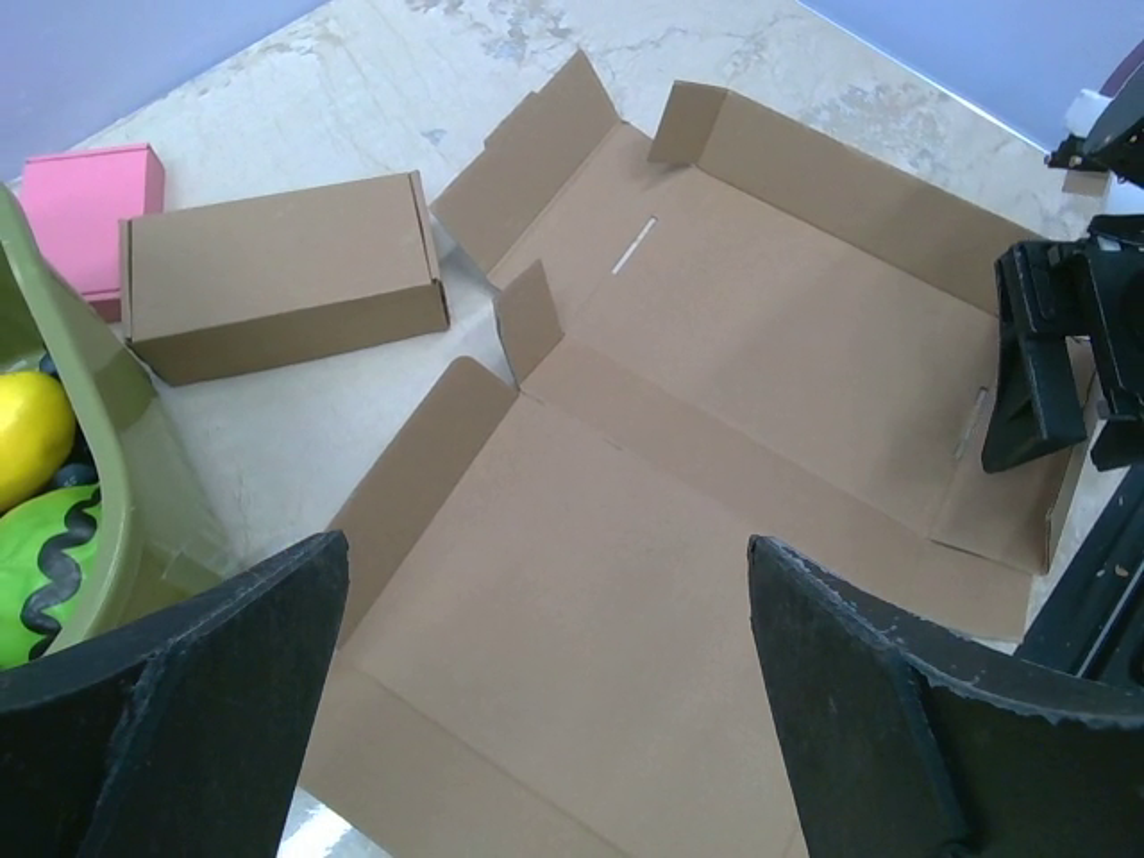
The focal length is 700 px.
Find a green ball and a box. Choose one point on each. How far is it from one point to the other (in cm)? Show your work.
Green ball: pixel (49, 537), depth: about 26.1 cm
Box: pixel (240, 286), depth: about 40.5 cm
Gap across the image: about 12.5 cm
Depth gap = 40.5 - 26.1 = 14.4 cm
Straight-line distance = sqrt(gap across the image^2 + depth gap^2) = sqrt(12.5^2 + 14.4^2) = 19.1 cm
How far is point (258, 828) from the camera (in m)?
0.106
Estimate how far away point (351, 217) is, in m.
0.429
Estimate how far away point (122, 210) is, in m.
0.454
